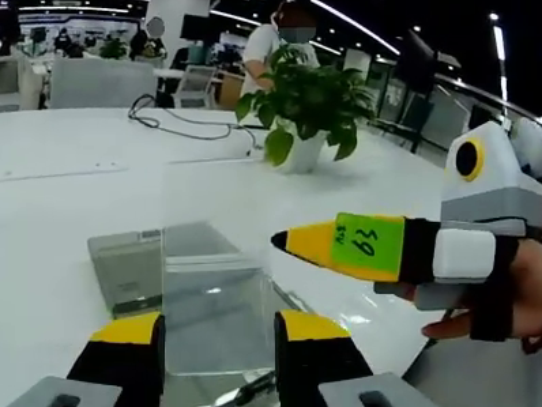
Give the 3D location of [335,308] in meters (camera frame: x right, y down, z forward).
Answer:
(0.086, 0.132, 0.344)

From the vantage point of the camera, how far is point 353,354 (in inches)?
3.09

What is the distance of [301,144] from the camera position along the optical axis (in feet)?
2.348

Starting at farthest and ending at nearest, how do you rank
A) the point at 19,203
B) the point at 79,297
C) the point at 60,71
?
the point at 60,71
the point at 19,203
the point at 79,297

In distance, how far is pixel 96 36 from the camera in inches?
170.52

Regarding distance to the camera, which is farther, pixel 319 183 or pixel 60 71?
pixel 60 71

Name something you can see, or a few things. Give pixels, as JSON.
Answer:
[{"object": "sheet", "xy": [210, 286]}]

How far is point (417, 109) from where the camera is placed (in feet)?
6.012

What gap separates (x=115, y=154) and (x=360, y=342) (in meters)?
0.603

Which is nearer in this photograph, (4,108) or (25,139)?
(25,139)

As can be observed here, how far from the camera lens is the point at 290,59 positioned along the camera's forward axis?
0.699 m

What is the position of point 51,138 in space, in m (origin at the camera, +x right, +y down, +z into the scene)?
(-0.559, -0.166, 0.565)

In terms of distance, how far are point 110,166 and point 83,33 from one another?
237.94 inches

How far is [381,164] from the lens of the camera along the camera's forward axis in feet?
3.789

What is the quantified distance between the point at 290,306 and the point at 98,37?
252.05 inches

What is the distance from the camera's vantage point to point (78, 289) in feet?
0.812

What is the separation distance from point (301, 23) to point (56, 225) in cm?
161.3

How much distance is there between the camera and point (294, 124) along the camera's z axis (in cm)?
67.9
